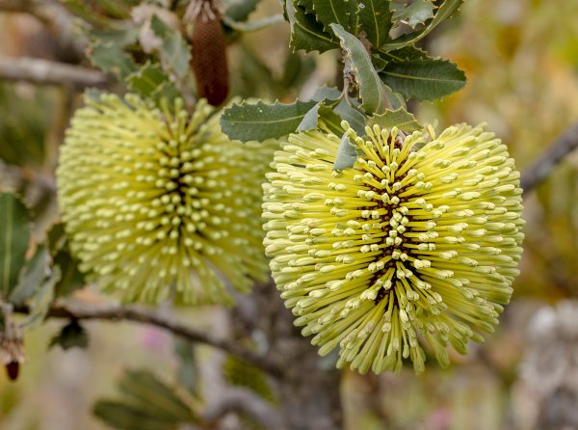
Operator: What is the distance between the thin twig at [165, 325] and the green leaf at [263, 120], measured point to point? No need to be exact. Don't use digits.
Robot: Nineteen centimetres
Operator: How far does the camera sit from the green leaf at [263, 120]? No need to be exact. Don't use digits.
Robot: Thirty-four centimetres
